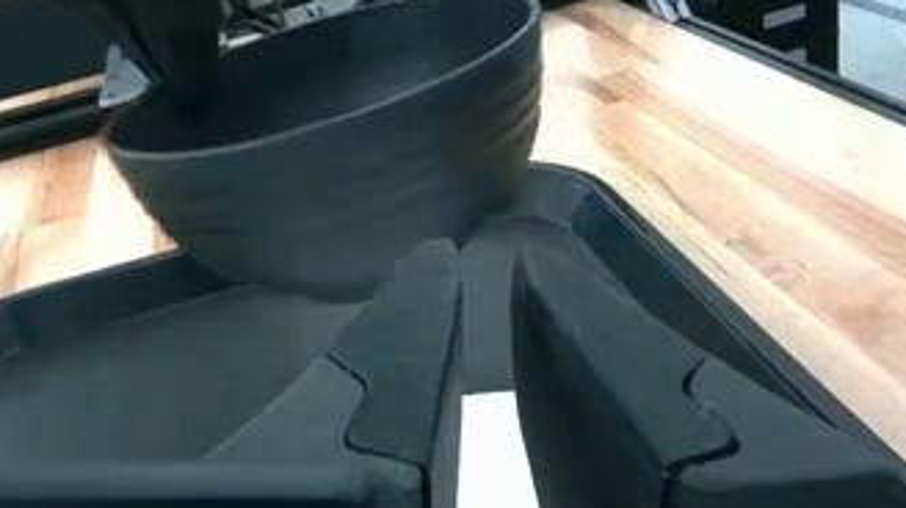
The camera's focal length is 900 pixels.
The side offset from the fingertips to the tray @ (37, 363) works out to 7.4 inches left.
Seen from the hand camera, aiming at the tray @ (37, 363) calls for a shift down.
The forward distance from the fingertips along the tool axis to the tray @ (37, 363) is 10.6 inches.
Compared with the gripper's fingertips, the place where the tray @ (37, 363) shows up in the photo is lower.
